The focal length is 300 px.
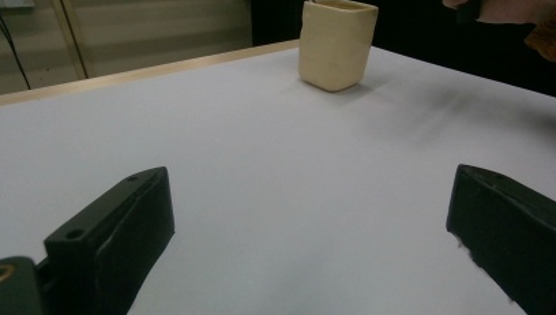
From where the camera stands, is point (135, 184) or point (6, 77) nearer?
point (135, 184)

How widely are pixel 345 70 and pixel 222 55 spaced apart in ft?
0.938

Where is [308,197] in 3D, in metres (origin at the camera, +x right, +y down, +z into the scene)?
(0.026, 0.033, 0.248)

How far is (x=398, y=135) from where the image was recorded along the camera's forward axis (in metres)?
0.341

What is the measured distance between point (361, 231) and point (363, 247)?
0.015 meters

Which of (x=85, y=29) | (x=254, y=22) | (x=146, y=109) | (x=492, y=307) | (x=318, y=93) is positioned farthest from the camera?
(x=254, y=22)

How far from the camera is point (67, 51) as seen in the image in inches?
48.12

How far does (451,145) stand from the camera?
0.330m

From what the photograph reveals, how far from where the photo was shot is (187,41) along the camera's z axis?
61.51 inches

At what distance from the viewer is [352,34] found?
1.240 feet

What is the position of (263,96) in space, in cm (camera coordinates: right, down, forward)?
(-1.9, -8.4, 40.4)

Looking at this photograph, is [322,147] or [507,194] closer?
[507,194]

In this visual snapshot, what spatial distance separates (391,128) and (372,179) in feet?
0.354

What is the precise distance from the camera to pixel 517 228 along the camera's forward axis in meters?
0.069

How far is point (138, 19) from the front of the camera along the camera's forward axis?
1357 millimetres

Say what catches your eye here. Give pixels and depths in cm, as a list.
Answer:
- cup [337, 41]: 38.1 cm

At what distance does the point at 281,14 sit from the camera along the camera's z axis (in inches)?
51.74

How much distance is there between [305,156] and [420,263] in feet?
0.457
